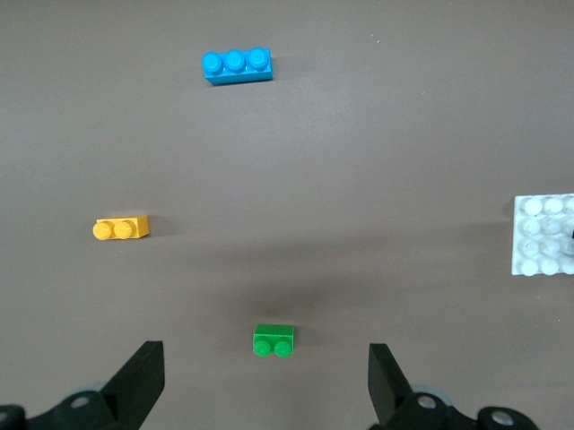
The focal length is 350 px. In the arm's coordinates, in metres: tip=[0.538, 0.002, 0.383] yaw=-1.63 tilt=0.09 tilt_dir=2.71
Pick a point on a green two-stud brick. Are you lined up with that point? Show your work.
Green two-stud brick: pixel (272, 338)
Spot straight below the gripper: (291, 215)
Gap right in the picture ≈ -0.032 m
Gap up in the picture ≈ -0.184 m
Picture right, in the arm's axes = (cos(yaw), sin(yaw)) = (cos(-1.63), sin(-1.63)) = (-0.059, -0.998)
Picture up, in the arm's axes = (-sin(yaw), cos(yaw)) = (0.998, -0.059)
Move = gap right × picture right + gap up × picture up = -0.032 × (-0.059, -0.998) + (-0.184) × (0.998, -0.059) = (-0.182, 0.043) m
Goal = tip + move = (0.538, 0.002) + (-0.182, 0.043) = (0.356, 0.045) m
Distance to move = √((-0.182)² + 0.043²) = 0.187 m
Lined up (within 0.02 m)? 0.187 ≥ 0.02, so no
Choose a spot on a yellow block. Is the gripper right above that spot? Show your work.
Yellow block: pixel (114, 227)
Spot straight below the gripper: (291, 215)
Gap right in the picture ≈ -0.261 m
Gap up in the picture ≈ -0.007 m
Picture right, in the arm's axes = (cos(yaw), sin(yaw)) = (cos(-1.63), sin(-1.63)) = (-0.059, -0.998)
Picture up, in the arm's axes = (-sin(yaw), cos(yaw)) = (0.998, -0.059)
Move = gap right × picture right + gap up × picture up = -0.261 × (-0.059, -0.998) + (-0.007) × (0.998, -0.059) = (0.008, 0.261) m
Goal = tip + move = (0.538, 0.002) + (0.008, 0.261) = (0.546, 0.263) m
Distance to move = √(0.008² + 0.261²) = 0.261 m
Lined up (within 0.02 m)? 0.261 ≥ 0.02, so no
